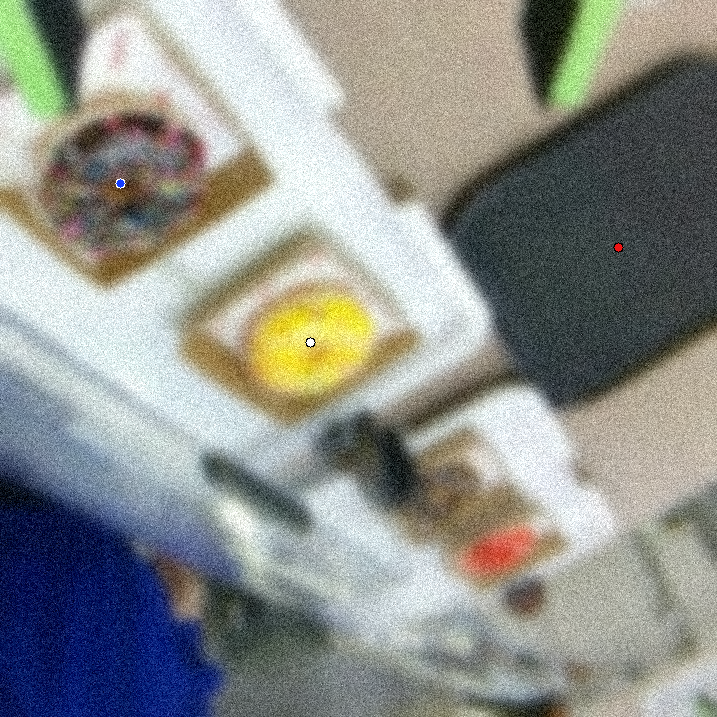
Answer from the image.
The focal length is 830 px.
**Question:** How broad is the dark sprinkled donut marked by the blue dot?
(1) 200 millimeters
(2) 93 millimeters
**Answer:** 2

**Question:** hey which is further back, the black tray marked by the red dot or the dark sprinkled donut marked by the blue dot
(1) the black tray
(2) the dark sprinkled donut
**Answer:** 1

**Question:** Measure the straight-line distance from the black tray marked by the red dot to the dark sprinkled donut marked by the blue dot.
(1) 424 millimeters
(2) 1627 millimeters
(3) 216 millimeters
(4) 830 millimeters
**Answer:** 1

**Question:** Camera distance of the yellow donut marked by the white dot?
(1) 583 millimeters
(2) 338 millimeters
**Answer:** 1

